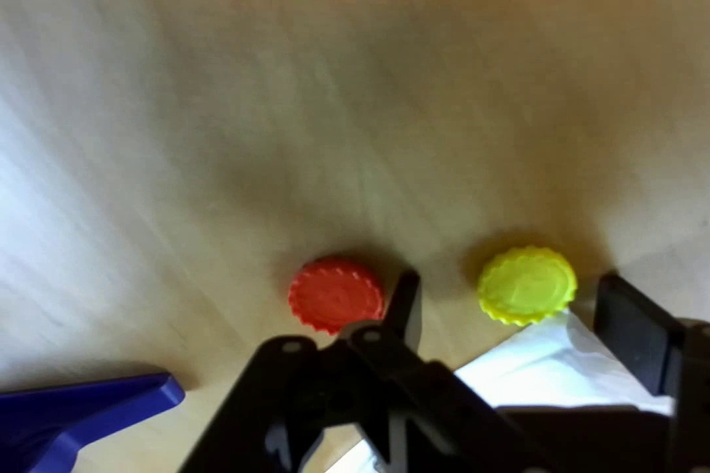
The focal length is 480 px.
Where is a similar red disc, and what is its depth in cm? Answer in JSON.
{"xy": [336, 295], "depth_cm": 16.0}
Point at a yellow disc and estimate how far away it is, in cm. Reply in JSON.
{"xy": [528, 286], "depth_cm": 15.5}
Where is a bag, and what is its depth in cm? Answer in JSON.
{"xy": [557, 368], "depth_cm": 17.3}
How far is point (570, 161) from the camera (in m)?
0.133
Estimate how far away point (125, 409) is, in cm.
18.8
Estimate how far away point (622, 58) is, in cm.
11.5
